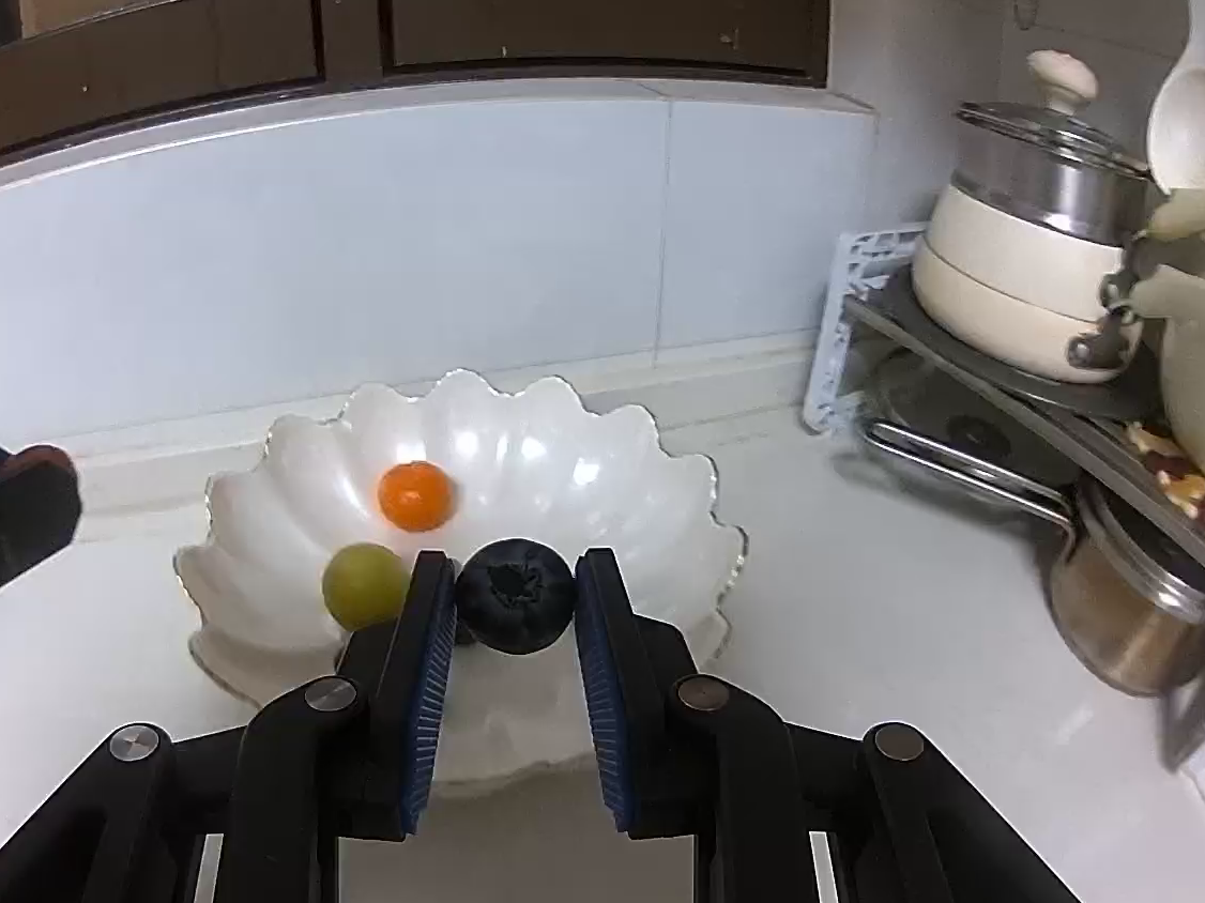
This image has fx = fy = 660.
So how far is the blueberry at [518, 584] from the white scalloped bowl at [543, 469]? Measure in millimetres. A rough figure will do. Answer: 307 mm
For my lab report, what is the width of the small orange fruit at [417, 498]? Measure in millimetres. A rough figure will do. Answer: 47 mm
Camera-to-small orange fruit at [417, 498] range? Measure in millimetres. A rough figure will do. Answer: 392 mm
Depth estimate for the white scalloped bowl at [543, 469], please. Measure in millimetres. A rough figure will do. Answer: 422 mm
